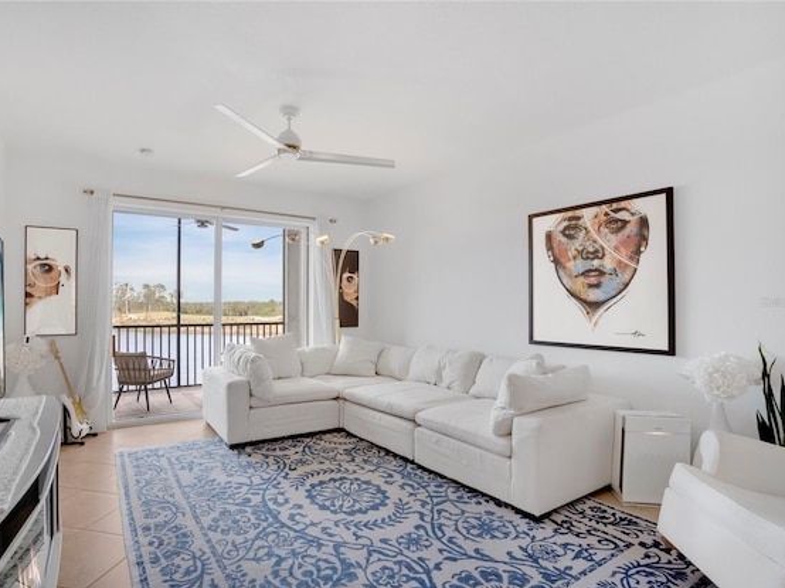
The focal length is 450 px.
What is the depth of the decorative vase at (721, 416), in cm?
261.3
